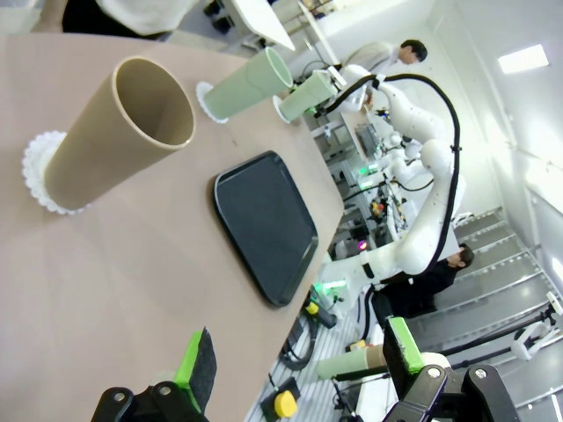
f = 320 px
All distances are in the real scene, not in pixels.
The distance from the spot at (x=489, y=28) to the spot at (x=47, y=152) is 12.5 ft.
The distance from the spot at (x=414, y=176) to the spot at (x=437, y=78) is 9.3 ft.
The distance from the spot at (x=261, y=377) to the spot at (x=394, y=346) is 1.3 ft.
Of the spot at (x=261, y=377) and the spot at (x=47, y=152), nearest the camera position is the spot at (x=47, y=152).
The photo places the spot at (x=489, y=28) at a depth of 8.0 ft.
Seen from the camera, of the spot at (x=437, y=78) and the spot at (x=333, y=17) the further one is the spot at (x=437, y=78).
